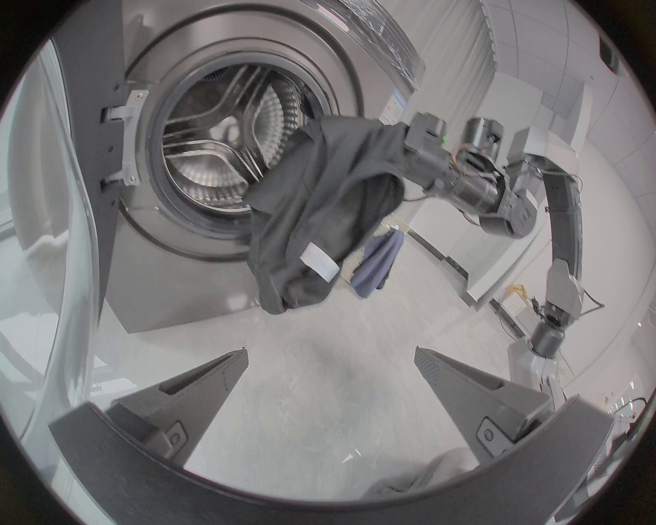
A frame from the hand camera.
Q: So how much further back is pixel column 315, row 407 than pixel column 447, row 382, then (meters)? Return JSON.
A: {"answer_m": 0.323}
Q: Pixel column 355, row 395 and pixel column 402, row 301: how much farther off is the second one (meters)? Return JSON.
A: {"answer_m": 0.512}
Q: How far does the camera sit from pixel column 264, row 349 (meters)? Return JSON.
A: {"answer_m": 0.455}
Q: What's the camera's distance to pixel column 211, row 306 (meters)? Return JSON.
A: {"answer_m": 0.405}
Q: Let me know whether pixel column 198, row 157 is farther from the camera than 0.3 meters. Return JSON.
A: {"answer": true}
